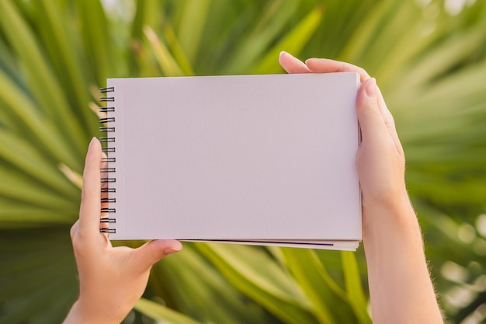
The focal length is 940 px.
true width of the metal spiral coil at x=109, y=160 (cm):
1.1
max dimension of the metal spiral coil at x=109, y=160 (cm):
12.4
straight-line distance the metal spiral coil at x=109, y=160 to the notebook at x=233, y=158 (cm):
10.6
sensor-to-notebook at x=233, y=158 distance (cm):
79.5
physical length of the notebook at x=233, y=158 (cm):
20.8
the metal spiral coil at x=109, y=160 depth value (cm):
80.0
